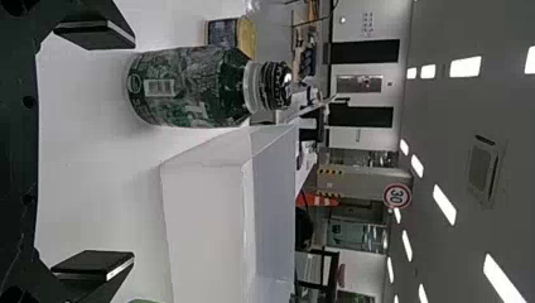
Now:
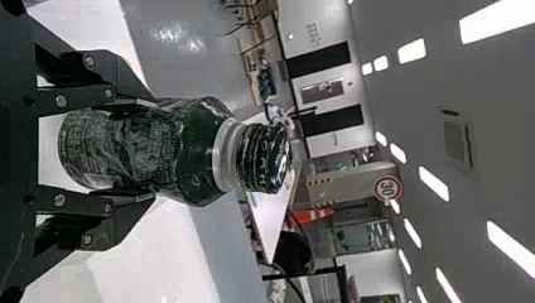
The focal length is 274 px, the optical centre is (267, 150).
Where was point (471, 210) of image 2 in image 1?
[473, 239]
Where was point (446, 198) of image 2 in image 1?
[451, 222]
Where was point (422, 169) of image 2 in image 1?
[436, 187]
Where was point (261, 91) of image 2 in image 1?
[301, 69]
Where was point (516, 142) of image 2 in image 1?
out of view
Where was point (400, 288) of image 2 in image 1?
[378, 292]
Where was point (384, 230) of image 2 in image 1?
[379, 235]
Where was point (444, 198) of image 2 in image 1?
[450, 221]
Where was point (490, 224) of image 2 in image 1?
[489, 258]
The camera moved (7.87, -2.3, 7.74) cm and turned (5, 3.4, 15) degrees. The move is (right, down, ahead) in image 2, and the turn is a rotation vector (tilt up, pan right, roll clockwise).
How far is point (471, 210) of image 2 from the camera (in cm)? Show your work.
In image 1: (473, 239)
Lens distortion: small
With the camera's turn undone = (473, 239) rotated by (-5, -3.4, -15) degrees = (472, 207)
Parallax in y = 207 − 210 = -3 px, too small to triangulate
Depth by eye ≈ 385.1 cm
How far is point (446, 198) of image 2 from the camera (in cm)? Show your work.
In image 1: (451, 222)
Lens distortion: small
With the camera's turn undone = (451, 222) rotated by (-5, -3.4, -15) degrees = (447, 197)
Parallax in x = 447 − 446 = 1 px, too small to triangulate
Depth by eye ≈ 466.9 cm
